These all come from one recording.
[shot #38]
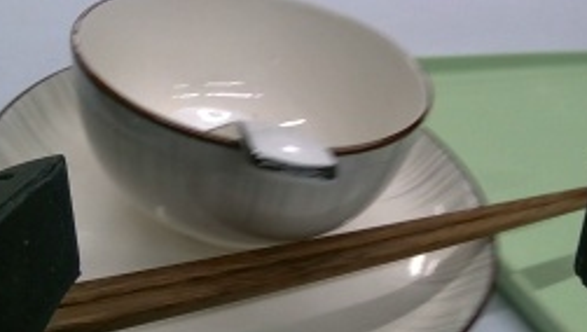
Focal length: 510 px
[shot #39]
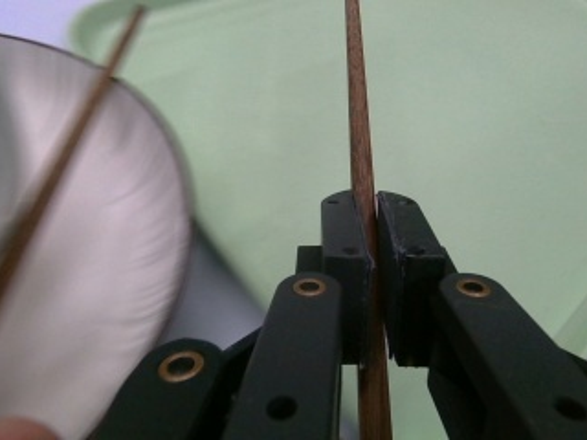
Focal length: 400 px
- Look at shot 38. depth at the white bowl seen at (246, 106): 8.1 in
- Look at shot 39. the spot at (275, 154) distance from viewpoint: 7.3 in
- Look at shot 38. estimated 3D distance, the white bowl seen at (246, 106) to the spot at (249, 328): 3.5 in
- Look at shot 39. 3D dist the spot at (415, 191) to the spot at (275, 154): 2.6 in
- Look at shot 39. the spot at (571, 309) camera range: 6.3 in
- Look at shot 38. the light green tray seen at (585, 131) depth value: 14.6 in
